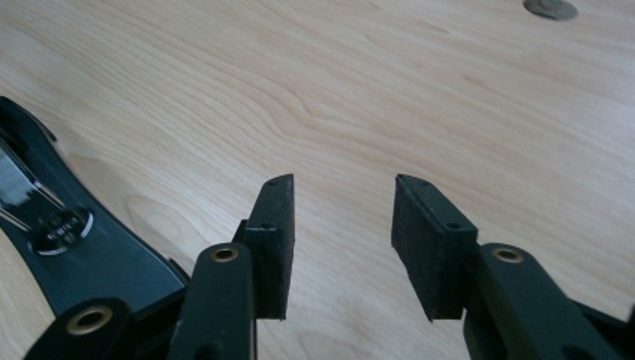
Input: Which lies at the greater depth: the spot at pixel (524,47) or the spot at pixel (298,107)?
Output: The spot at pixel (524,47)
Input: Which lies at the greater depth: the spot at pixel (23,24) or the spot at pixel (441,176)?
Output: The spot at pixel (23,24)
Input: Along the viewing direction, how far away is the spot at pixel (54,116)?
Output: 229 mm
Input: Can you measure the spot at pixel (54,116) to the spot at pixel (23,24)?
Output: 147 mm
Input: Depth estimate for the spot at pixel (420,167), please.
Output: 202 mm
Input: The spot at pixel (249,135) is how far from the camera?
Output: 218 mm
